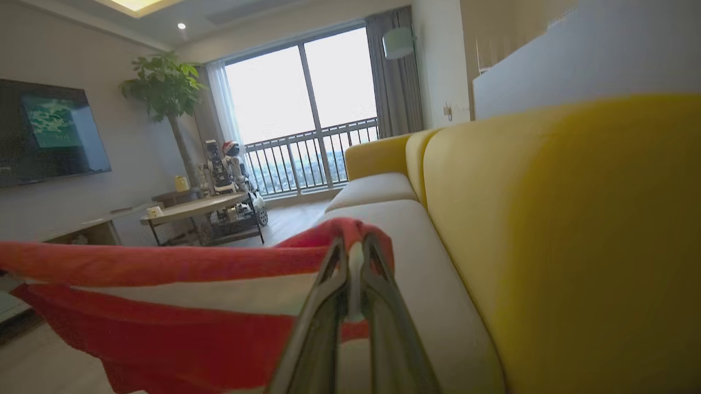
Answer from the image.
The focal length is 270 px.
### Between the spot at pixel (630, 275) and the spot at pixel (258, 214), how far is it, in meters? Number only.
2.91

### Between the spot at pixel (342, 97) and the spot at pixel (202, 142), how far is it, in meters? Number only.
2.01

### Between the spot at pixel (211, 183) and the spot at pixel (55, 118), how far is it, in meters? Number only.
1.26

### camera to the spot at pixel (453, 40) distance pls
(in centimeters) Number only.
163

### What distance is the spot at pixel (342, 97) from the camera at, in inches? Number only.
144

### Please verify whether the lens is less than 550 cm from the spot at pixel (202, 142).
yes

